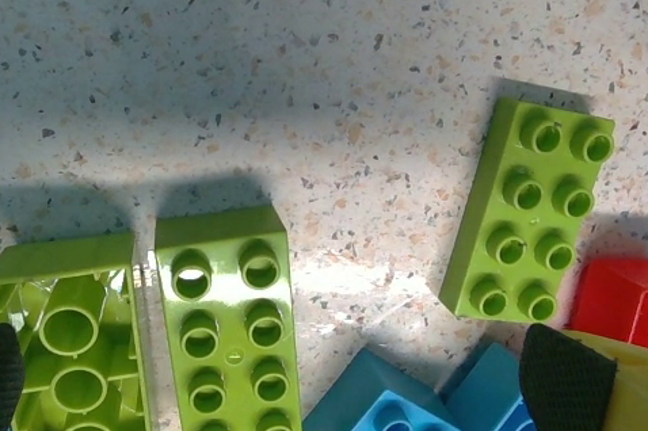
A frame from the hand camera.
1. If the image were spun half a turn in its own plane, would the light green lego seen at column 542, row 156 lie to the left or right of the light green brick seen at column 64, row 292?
left
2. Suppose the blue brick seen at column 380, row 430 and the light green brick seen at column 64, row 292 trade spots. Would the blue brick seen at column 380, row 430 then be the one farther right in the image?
no
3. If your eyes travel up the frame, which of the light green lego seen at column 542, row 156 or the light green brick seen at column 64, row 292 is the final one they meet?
the light green lego
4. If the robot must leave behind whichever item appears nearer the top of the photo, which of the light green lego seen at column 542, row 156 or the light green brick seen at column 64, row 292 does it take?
the light green brick
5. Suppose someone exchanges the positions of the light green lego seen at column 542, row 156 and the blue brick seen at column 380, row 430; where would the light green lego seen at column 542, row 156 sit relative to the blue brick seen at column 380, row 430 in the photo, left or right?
left
